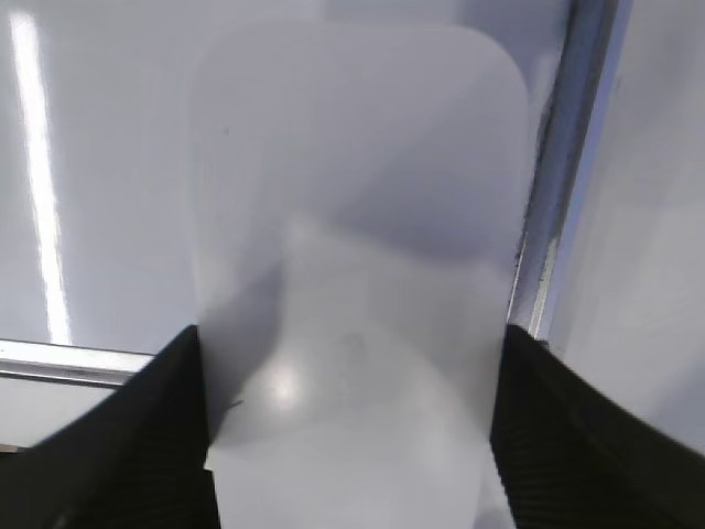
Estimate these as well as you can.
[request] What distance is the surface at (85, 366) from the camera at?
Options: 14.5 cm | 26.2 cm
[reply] 26.2 cm
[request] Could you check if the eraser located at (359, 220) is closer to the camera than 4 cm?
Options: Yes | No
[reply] No
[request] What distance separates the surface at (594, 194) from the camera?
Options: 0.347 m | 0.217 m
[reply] 0.217 m
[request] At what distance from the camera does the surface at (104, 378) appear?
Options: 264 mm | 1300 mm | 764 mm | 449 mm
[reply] 264 mm
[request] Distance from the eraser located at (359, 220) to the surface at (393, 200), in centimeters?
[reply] 0.7 cm
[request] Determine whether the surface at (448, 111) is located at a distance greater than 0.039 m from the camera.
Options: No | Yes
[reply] Yes
